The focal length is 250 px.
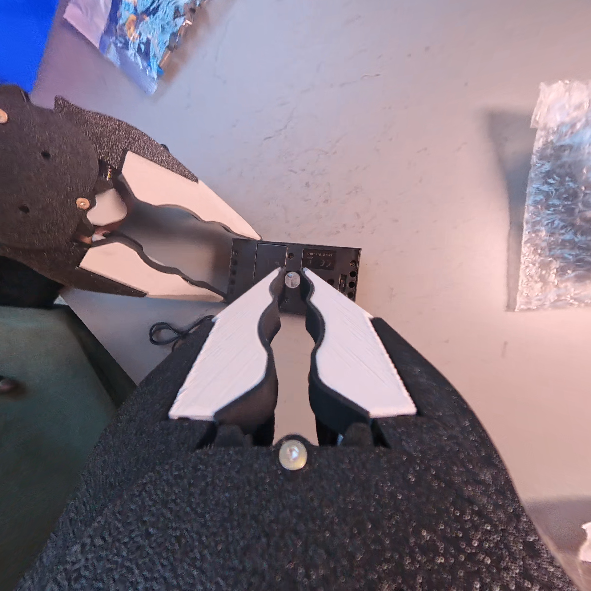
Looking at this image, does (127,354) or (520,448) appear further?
(127,354)

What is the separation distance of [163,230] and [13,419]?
6.99 inches

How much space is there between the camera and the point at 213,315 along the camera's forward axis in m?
0.235

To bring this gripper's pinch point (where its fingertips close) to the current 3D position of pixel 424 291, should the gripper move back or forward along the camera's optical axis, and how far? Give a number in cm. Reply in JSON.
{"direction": "forward", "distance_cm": 4.9}

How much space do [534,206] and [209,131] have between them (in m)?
0.272

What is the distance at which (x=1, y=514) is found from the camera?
0.457 ft

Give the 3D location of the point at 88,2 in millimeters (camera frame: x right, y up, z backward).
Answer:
(-198, 281, -237)

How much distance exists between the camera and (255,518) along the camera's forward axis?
0.141 feet

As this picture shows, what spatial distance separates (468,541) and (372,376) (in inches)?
1.44

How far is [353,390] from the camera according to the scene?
6.9 centimetres

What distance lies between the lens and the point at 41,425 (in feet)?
0.587

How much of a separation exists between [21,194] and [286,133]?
185 mm

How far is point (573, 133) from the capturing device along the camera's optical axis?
0.156 m

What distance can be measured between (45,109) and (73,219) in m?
0.052

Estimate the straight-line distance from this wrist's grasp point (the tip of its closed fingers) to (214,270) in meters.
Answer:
0.112

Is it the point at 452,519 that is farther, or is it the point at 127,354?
the point at 127,354

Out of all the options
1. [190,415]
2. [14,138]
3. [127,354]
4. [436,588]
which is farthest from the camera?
[127,354]

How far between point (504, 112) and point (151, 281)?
28.9 centimetres

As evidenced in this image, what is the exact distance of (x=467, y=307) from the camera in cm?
19.6

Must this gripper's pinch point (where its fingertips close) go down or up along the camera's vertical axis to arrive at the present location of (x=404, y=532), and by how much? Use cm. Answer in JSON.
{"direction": "down", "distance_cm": 5.4}

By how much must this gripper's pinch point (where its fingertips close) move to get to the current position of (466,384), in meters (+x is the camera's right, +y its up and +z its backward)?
(0.136, -0.085, -0.044)

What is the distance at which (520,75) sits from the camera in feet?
0.605

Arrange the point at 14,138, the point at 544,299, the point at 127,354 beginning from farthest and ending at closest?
the point at 127,354 > the point at 544,299 > the point at 14,138

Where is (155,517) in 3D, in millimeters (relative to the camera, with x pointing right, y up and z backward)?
(-24, -39, -43)

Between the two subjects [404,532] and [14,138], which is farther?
[14,138]

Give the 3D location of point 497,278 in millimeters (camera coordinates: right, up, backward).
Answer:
(156, 13, -191)

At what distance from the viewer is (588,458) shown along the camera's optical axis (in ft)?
0.599
